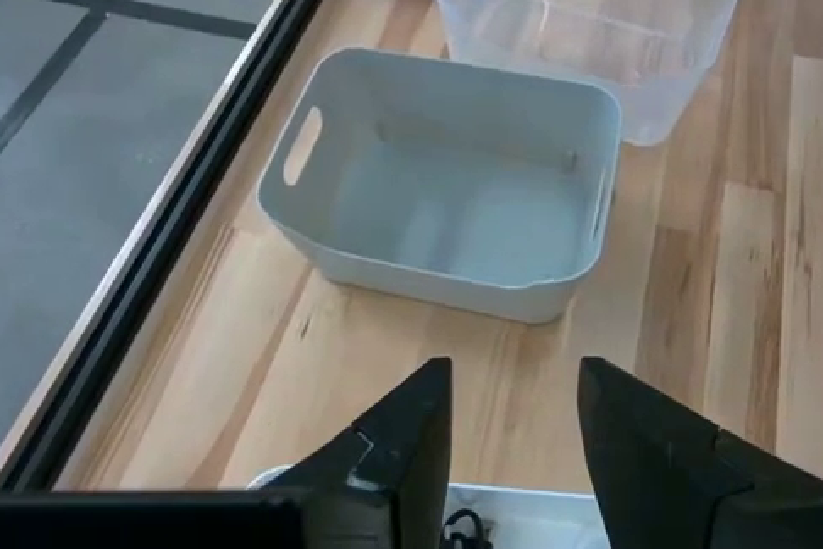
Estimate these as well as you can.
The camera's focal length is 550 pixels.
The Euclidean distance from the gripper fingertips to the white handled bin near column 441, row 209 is 292 millimetres.
